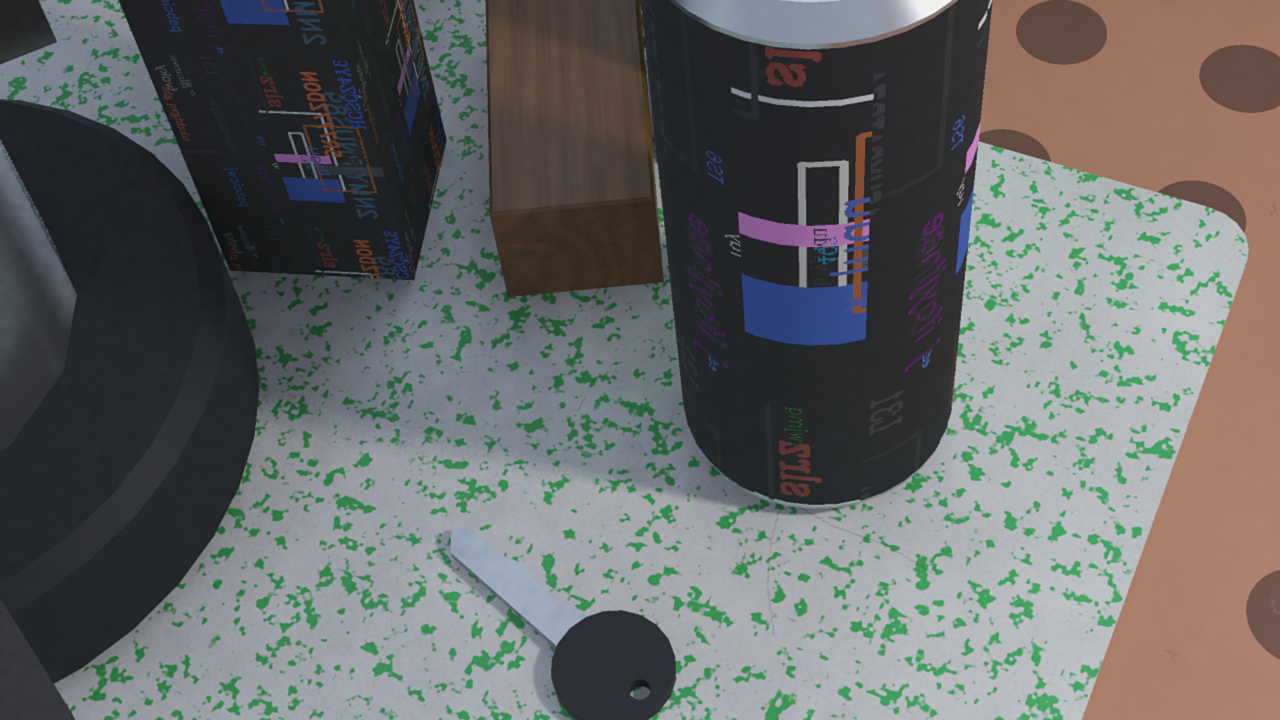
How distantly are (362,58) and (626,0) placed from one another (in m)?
0.074

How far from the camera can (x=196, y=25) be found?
355 millimetres

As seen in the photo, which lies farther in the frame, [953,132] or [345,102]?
[345,102]

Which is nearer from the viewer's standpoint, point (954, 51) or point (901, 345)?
point (954, 51)

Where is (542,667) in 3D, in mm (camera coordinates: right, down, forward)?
(-18, 57, 360)

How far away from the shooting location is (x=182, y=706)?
0.361 metres

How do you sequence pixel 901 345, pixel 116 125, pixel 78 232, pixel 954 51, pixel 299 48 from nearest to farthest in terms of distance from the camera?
pixel 954 51
pixel 901 345
pixel 299 48
pixel 78 232
pixel 116 125

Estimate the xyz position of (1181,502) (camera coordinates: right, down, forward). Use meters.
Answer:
(0.104, 0.027, 0.372)

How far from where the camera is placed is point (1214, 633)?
0.356 metres

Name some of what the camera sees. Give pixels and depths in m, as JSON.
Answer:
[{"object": "block", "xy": [570, 146], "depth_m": 0.394}]

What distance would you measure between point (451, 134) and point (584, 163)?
0.056 m

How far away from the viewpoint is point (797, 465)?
358mm

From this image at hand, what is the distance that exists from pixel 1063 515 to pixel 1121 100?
0.110 m

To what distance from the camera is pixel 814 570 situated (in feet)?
1.203

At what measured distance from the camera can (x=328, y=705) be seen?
0.359 m

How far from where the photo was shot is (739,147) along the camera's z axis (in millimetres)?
289

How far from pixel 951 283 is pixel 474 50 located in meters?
0.162

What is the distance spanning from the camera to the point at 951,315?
0.341m
